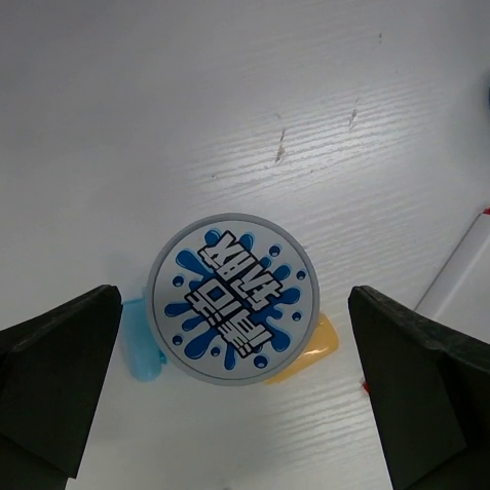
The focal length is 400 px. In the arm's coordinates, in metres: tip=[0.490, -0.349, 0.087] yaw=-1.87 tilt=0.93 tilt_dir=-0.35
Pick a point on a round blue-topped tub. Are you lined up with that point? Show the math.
Round blue-topped tub: at (228, 299)
Spot straight below the gripper: (233, 293)
Offset right in the image ≈ -0.003 m
Offset up in the image ≈ -0.002 m
Image right, in the arm's axes = (cos(yaw), sin(yaw)) = (cos(-1.87), sin(-1.87)) = (-0.295, -0.956)
Image up, in the arm's axes = (-sin(yaw), cos(yaw)) = (0.956, -0.295)
Move = offset right * image right + offset up * image up = -0.003 * (-0.295, -0.956) + (-0.002) * (0.956, -0.295) = (-0.001, 0.003) m
Goal = tip + move = (0.490, -0.349) + (-0.001, 0.003) = (0.489, -0.346) m
Distance to move = sqrt((-0.001)^2 + 0.003^2) = 0.003 m
Lined up (within 0.02 m)? 0.003 < 0.02, so yes
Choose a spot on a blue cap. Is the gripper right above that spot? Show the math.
Blue cap: at (141, 341)
Spot straight below the gripper: (233, 293)
Offset right in the image ≈ -0.044 m
Offset up in the image ≈ -0.026 m
Image right, in the arm's axes = (cos(yaw), sin(yaw)) = (cos(-1.87), sin(-1.87)) = (-0.295, -0.956)
Image up, in the arm's axes = (-sin(yaw), cos(yaw)) = (0.956, -0.295)
Move = offset right * image right + offset up * image up = -0.044 * (-0.295, -0.956) + (-0.026) * (0.956, -0.295) = (-0.012, 0.050) m
Goal = tip + move = (0.490, -0.349) + (-0.012, 0.050) = (0.478, -0.299) m
Distance to move = sqrt((-0.012)^2 + 0.050^2) = 0.051 m
Lined up (within 0.02 m)? 0.051 >= 0.02, so no
